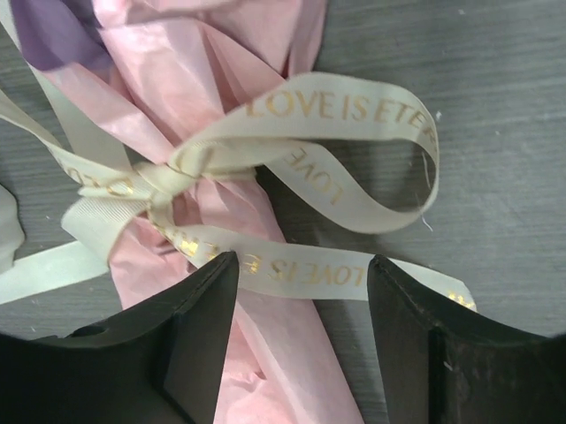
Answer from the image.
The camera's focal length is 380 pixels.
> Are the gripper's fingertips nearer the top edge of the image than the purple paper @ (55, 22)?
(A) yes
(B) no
(B) no
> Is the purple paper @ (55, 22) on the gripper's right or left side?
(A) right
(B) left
(B) left
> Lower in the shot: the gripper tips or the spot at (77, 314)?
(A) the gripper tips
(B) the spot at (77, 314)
(B) the spot at (77, 314)
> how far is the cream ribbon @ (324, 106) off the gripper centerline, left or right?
9 millimetres to the right.
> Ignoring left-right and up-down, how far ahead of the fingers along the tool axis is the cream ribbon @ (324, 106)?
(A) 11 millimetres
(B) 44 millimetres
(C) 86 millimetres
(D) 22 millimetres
(B) 44 millimetres
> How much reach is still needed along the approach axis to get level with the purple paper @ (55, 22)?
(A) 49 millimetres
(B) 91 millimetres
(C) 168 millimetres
(A) 49 millimetres
